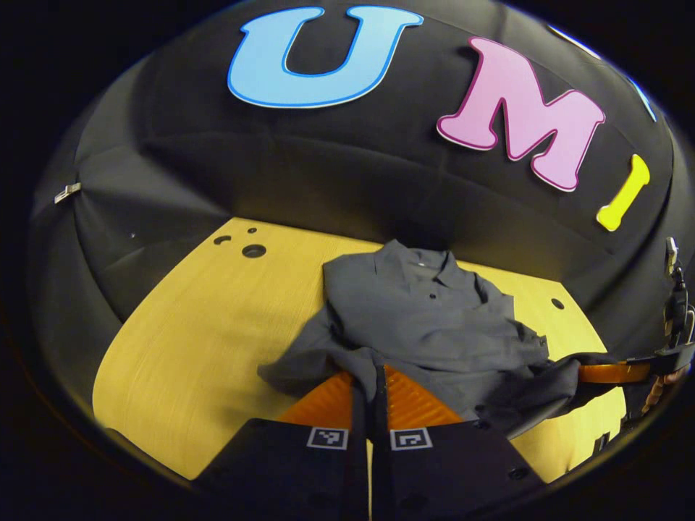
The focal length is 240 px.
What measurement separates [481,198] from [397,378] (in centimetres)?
44.6

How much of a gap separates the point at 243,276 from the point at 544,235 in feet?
2.34

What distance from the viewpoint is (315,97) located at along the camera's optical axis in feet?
0.97

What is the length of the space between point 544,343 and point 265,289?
51.8cm

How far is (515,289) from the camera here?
508mm

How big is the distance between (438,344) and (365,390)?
0.20 metres

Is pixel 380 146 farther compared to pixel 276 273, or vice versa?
pixel 276 273

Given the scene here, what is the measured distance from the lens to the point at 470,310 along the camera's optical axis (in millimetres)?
359

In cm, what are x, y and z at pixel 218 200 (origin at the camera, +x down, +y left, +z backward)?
(-17.8, 34.4, -52.7)

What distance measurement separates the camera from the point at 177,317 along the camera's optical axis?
0.29 m

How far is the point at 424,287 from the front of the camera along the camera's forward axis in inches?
18.17

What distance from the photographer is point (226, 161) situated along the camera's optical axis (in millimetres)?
419

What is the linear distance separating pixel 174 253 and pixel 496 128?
0.86m

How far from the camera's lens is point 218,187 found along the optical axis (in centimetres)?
48.5

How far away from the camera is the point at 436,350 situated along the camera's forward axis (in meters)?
0.26

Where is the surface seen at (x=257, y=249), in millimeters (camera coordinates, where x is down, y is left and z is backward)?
(-29, 205, -497)

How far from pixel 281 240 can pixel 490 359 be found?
1.672 ft

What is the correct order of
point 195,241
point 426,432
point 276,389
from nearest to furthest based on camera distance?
1. point 426,432
2. point 276,389
3. point 195,241

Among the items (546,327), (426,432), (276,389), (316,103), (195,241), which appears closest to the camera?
(426,432)

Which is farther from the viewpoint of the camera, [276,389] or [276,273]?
[276,273]

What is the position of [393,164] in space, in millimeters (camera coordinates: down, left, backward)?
(-202, -81, -389)

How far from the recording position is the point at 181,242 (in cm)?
55.8

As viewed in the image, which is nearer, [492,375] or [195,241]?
[492,375]
